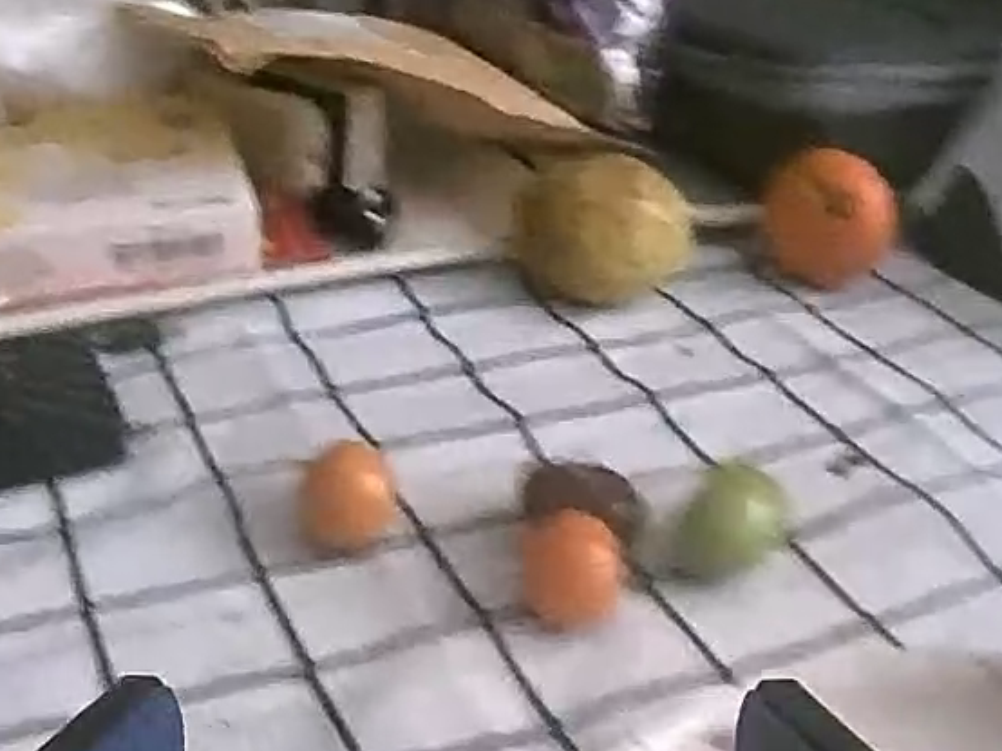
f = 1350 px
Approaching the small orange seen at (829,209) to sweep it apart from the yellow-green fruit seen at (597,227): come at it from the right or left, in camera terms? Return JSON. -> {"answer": "left"}
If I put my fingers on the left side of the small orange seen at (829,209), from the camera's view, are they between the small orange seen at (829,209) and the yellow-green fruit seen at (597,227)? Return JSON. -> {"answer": "yes"}
